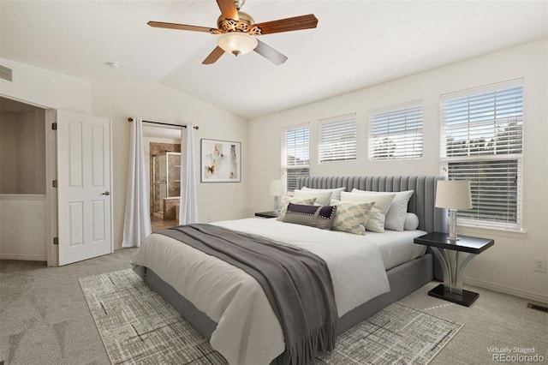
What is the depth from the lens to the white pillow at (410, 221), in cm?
340.2
